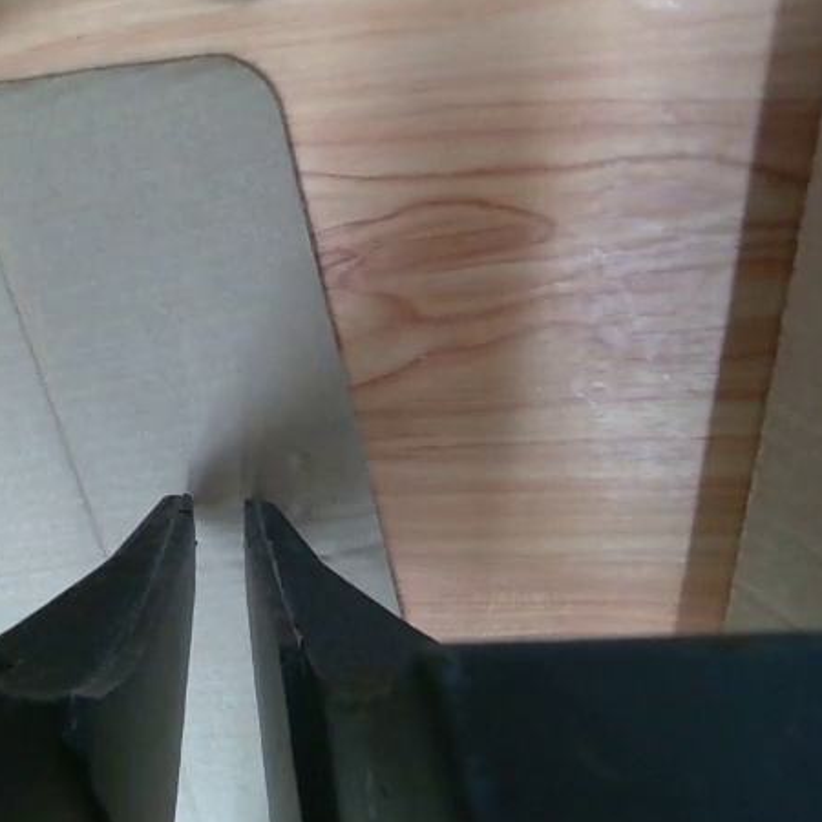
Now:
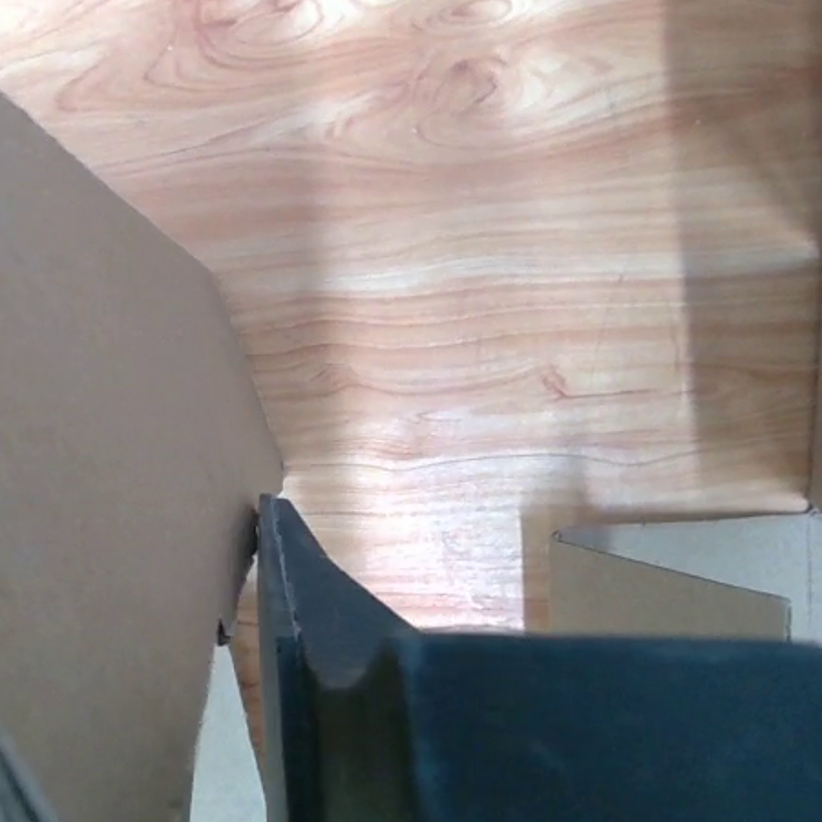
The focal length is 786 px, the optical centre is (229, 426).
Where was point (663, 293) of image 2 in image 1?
out of view
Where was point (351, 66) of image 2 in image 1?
out of view
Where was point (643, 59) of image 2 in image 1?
out of view
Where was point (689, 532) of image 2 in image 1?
out of view
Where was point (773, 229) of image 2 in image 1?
out of view
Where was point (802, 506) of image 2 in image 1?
out of view
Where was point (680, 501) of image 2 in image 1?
out of view
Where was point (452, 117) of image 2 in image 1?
out of view
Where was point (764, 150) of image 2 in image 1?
out of view
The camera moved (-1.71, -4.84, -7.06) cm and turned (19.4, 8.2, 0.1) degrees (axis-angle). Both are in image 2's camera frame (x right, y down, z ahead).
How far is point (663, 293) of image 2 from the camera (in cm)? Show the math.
Same point in image 1: out of view, so can't triangulate
Depth ≈ 18.6 cm
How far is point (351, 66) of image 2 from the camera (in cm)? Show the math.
Same point in image 1: out of view, so can't triangulate
Depth ≈ 19.4 cm
